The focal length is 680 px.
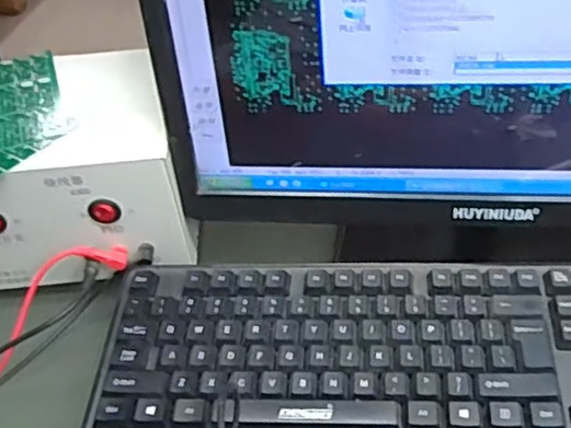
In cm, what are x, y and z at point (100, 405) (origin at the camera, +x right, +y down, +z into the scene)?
(-11.4, 12.0, 42.8)

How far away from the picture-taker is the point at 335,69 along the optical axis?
0.42 meters

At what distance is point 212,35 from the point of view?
42.7 centimetres

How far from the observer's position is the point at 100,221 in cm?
49.4

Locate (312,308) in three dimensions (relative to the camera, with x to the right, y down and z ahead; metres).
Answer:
(0.019, 0.063, 0.455)

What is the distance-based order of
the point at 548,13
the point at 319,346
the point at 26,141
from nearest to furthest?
the point at 548,13, the point at 319,346, the point at 26,141

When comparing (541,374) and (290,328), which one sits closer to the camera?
(541,374)

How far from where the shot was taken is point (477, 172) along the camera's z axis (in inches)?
17.64

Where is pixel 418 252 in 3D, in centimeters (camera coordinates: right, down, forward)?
(10.8, 3.1, 54.7)

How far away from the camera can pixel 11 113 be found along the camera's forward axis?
513 millimetres

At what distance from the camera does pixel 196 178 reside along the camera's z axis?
0.49 meters

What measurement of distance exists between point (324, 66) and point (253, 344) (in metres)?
0.18

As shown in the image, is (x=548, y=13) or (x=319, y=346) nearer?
(x=548, y=13)

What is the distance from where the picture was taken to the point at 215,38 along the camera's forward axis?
428 mm

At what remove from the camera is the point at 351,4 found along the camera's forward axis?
39.9cm

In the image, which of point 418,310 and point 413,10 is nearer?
point 413,10

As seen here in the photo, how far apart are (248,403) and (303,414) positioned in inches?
1.33

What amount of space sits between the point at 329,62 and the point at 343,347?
0.584 ft

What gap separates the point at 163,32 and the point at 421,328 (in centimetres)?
24.6

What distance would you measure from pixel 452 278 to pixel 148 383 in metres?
0.21

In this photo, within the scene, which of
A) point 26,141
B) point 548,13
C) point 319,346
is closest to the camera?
point 548,13

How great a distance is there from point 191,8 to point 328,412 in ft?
0.84

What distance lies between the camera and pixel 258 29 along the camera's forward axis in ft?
1.38
